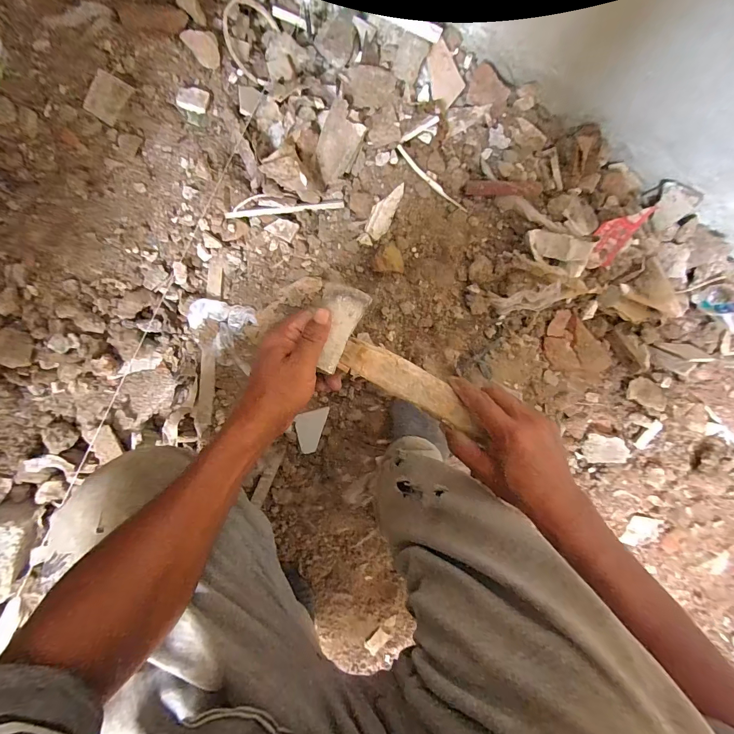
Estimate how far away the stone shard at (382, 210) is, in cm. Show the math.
Endpoints: (396, 186), (371, 245)
Real size ≈ 9.0 cm
Size in pixels = sqrt((396 - 371)^2 + (245 - 186)^2) = 64 px
Focal length ≈ 360 px
Depth = focal length * real size / size in pixels = 360 * 9.0 / 64 = 50.6 cm
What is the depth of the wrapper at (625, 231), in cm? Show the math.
Endpoints: (652, 206), (601, 266)
Real size ≈ 11.6 cm
Size in pixels = sqrt((652 - 601)^2 + (266 - 206)^2) = 79 px
Depth = focal length * real size / size in pixels = 360 * 11.6 / 79 = 52.9 cm
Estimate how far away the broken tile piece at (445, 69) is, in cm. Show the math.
Endpoints: (430, 48), (454, 102)
Real size ≈ 8.3 cm
Size in pixels = sqrt((454 - 430)^2 + (102 - 48)^2) = 59 px
Depth = focal length * real size / size in pixels = 360 * 8.3 / 59 = 50.6 cm
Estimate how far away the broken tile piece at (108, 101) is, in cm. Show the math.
Endpoints: (118, 78), (94, 116)
Real size ≈ 5.9 cm
Size in pixels = sqrt((118 - 94)^2 + (116 - 78)^2) = 45 px
Depth = focal length * real size / size in pixels = 360 * 5.9 / 45 = 47.2 cm
